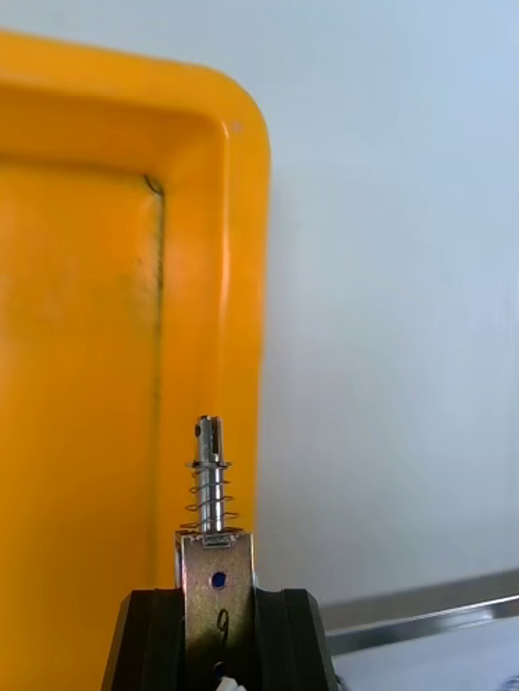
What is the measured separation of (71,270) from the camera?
224 mm

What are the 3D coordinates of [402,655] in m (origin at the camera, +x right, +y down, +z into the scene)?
(0.078, 0.169, 0.299)

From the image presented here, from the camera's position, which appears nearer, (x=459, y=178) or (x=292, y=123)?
(x=292, y=123)

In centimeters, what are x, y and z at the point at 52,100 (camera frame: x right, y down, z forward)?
(-6.4, -7.5, 16.3)

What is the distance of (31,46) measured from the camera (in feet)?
0.51

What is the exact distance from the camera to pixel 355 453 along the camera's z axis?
0.938ft

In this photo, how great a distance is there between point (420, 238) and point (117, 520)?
210 mm

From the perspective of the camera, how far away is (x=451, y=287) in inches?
12.15

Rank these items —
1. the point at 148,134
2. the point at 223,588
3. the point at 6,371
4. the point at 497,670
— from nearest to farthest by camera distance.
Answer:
the point at 223,588 < the point at 148,134 < the point at 6,371 < the point at 497,670

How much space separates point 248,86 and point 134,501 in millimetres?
198

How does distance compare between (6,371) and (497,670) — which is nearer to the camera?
(6,371)

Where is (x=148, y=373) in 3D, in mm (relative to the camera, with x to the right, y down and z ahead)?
(-49, 12, 238)

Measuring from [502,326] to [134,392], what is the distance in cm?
21.5

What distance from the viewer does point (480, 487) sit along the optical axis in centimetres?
32.1

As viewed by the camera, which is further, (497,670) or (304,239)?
(497,670)

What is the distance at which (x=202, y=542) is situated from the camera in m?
0.10

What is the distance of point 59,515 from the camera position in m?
0.22

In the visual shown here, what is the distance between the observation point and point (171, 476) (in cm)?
22.8

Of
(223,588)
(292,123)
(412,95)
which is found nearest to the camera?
(223,588)

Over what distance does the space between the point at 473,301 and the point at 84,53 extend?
240 mm

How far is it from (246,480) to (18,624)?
0.12 m

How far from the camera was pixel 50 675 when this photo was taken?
8.86 inches

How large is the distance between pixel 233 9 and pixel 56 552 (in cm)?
25.7
